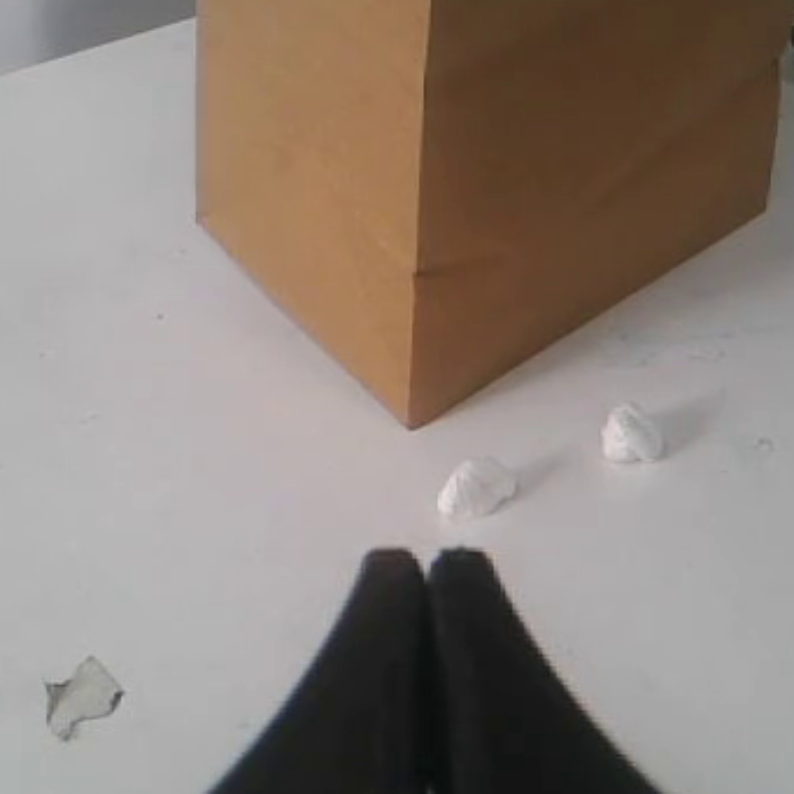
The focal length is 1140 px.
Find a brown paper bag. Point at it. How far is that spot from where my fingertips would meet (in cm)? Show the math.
Where the fingertips would meet: pixel (423, 633), depth ≈ 12.0 cm
Brown paper bag: pixel (492, 40), depth ≈ 34.2 cm
Ahead = object depth − fingertip depth = 34.2 − 12.0 = 22.2 cm
Right of the fingertips ≈ 2.4 cm
Down from the fingertips ≈ -11.7 cm
Distance = √(ahead² + right² + down²) = √(22.2² + 2.4² + (-11.7)²) = 25.2 cm
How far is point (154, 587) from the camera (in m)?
0.357
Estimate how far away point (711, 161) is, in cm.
45.6
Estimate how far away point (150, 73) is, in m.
0.732
